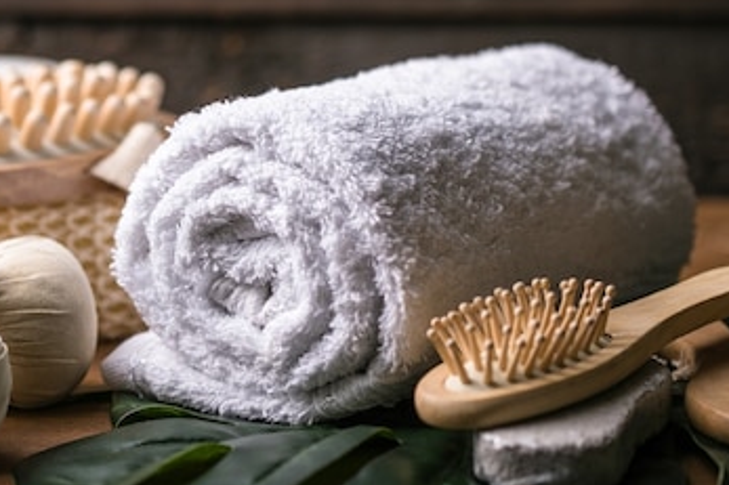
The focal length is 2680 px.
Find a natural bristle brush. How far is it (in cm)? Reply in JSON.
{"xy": [568, 343], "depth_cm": 99.1}
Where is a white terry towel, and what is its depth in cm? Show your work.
Position in the image: (385, 225)
Endpoints: (108, 360), (671, 133)
Size in pixels = √((671 - 108)² + (360 - 133)²) = 607 px
Real size ≈ 24.1 cm
Distance = focal length × real size / size in pixels = 2680 × 24.1 / 607 = 106.4 cm
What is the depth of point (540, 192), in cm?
109.0
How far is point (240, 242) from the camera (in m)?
1.07
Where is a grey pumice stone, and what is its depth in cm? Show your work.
Position in the image: (576, 439)
Endpoints: (482, 479), (671, 399)
Size in pixels = √((671 - 482)² + (479 - 399)²) = 205 px
Real size ≈ 7.4 cm
Distance = focal length × real size / size in pixels = 2680 × 7.4 / 205 = 96.7 cm
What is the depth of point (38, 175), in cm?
117.2
